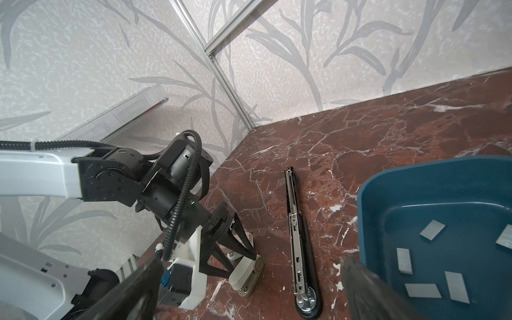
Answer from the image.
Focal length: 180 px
Is the claw currently positioned right of the staples at 432,230? Answer in JSON. -> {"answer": false}
From the gripper's fingertips, is the blue tray at 429,180 at most 5.8 in away in a straight line? Answer in JSON. -> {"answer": false}
Would the fingertips end up beyond the staples at 432,230 if the gripper moved forward exactly 8.4 in? Answer in JSON. -> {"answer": true}
Image-space vertical direction needed to move the blue tray at 429,180 onto the staples at 432,230: up or down? Answer in JSON. -> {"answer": "down"}
